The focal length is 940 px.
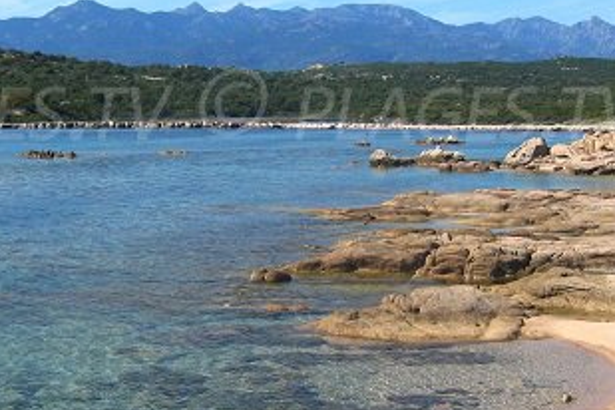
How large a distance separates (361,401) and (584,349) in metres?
6.05

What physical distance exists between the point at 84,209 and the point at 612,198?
26.6m

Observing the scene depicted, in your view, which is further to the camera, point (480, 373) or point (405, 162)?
point (405, 162)

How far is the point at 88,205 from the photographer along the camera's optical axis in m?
50.6

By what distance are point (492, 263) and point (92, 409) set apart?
47.4 ft

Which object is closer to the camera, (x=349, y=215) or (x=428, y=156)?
(x=349, y=215)

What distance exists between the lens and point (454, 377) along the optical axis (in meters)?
19.3

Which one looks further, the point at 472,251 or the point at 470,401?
the point at 472,251

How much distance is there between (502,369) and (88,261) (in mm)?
17862

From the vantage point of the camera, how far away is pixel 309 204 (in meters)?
50.1

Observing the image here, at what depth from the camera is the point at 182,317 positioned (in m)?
24.5

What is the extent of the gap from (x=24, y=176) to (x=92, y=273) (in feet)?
135

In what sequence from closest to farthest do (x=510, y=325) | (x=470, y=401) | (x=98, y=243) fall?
1. (x=470, y=401)
2. (x=510, y=325)
3. (x=98, y=243)

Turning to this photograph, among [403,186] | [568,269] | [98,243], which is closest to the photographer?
[568,269]

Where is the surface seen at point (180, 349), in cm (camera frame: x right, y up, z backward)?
(-288, -325, -2148)

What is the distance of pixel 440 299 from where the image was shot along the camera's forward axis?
23760 millimetres

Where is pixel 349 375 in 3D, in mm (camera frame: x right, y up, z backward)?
(849, -3460, -19477)

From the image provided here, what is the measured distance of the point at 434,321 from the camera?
22.9 meters

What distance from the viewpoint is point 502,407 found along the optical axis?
17.5m

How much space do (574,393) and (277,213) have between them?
92.9 ft

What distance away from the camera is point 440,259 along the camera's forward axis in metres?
29.5

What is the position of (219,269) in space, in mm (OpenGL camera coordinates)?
(-2880, -2115, -31071)

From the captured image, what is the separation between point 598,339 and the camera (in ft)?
71.4
